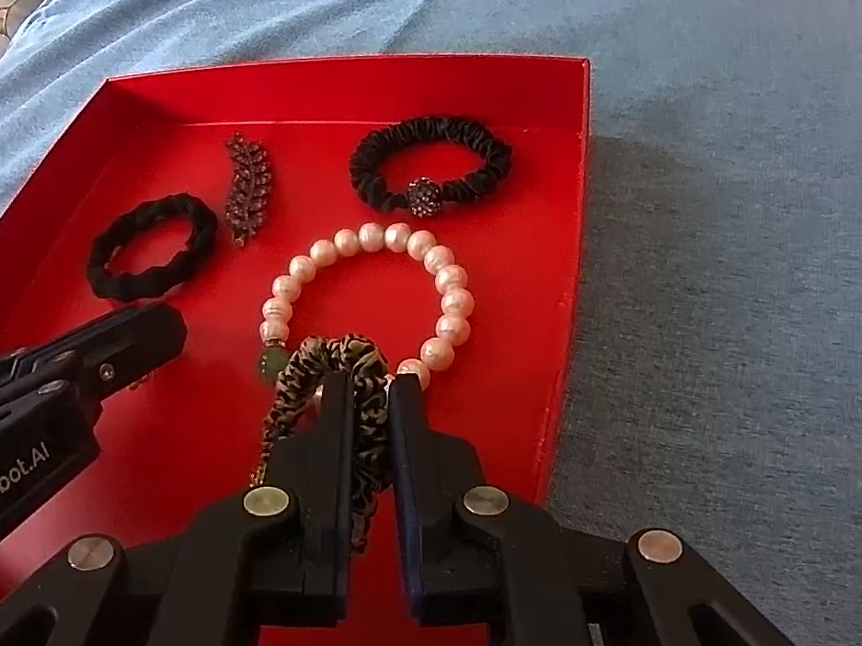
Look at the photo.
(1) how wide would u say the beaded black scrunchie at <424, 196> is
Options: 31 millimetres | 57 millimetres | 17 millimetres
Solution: 57 millimetres
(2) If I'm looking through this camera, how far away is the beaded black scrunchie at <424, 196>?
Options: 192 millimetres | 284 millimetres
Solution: 192 millimetres
